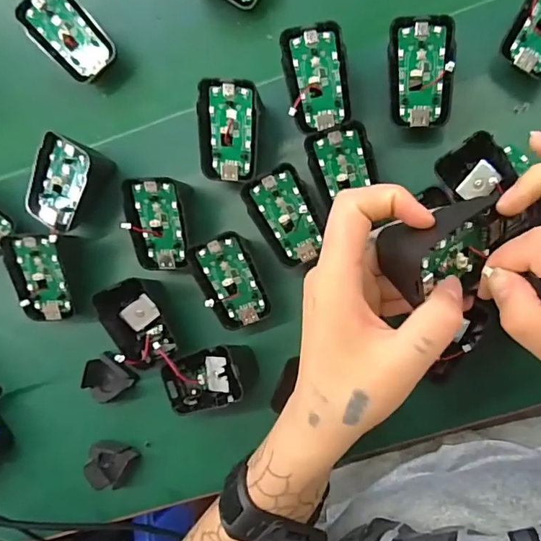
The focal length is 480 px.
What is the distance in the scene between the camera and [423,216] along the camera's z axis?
0.708ft

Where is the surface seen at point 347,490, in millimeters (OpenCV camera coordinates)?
(69, 189, 393)

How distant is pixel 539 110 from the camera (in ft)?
1.061

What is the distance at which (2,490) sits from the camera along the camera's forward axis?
436mm

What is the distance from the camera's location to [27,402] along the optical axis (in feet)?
1.466

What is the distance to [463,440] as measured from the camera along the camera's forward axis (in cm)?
34.8

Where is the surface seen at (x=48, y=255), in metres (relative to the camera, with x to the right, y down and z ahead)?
(-0.160, -0.009, 0.400)

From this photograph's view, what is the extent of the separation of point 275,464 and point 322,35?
0.927ft

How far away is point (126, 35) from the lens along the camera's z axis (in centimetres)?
43.8

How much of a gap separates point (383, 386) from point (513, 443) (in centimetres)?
21.0

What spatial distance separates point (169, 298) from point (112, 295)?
0.041 metres

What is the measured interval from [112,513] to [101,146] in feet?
1.004

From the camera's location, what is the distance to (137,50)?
1.431 feet

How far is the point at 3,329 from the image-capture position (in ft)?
1.482

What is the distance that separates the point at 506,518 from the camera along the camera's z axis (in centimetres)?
28.4

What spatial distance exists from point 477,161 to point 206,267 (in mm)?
207

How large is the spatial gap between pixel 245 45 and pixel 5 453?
0.394 metres

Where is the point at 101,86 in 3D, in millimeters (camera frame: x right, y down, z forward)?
(-131, -149, 438)
